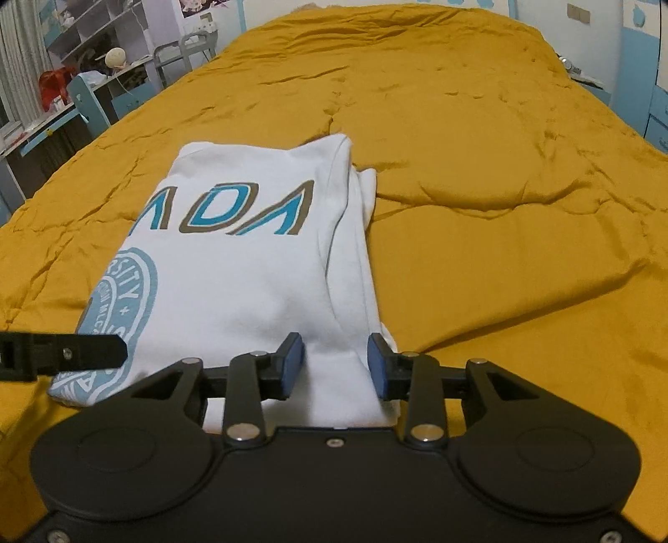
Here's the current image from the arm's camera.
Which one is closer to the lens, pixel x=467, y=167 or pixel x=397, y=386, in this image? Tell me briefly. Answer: Pixel x=397, y=386, it seems.
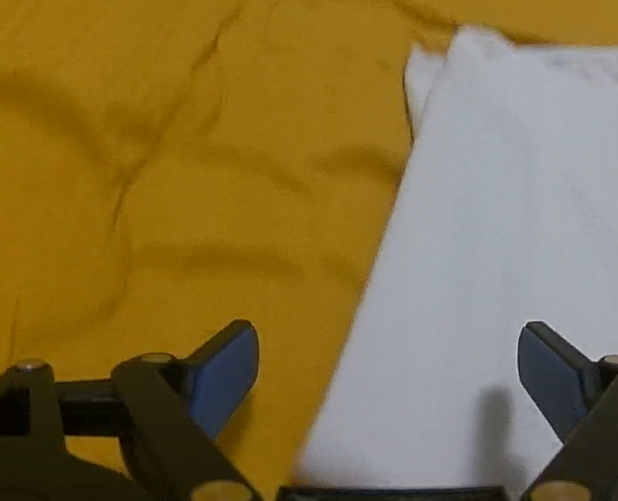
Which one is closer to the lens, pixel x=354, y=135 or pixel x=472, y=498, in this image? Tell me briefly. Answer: Pixel x=472, y=498, it seems.
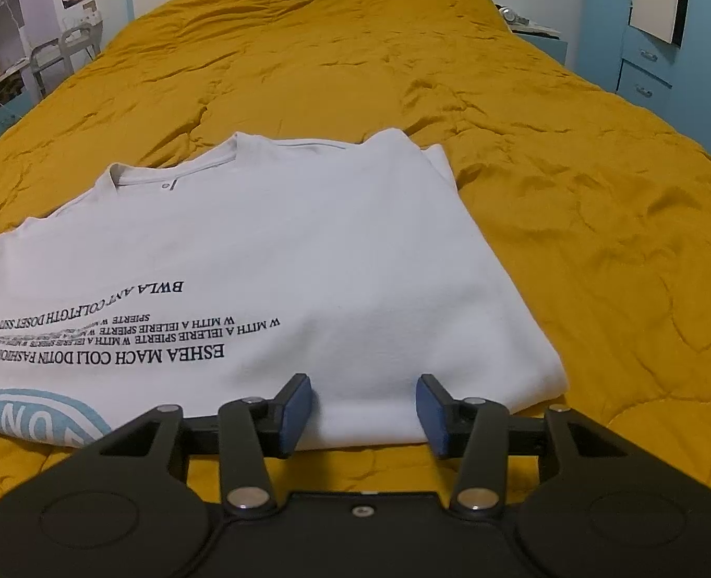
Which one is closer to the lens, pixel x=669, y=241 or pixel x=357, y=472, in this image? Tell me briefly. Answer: Pixel x=357, y=472, it seems.
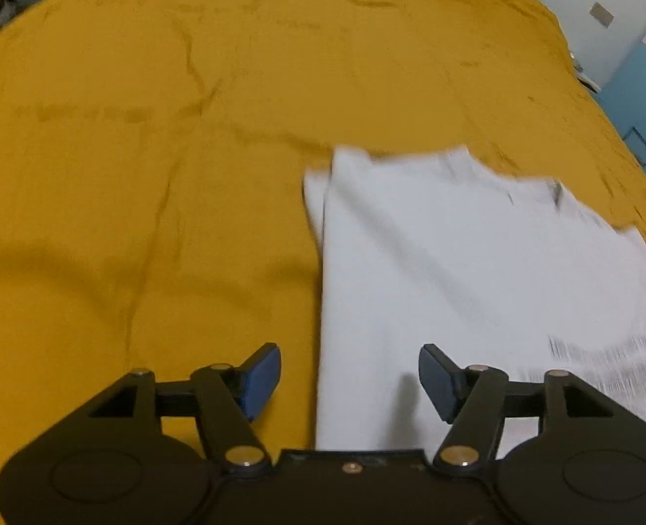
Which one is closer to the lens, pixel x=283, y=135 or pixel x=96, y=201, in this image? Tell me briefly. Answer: Pixel x=96, y=201, it seems.
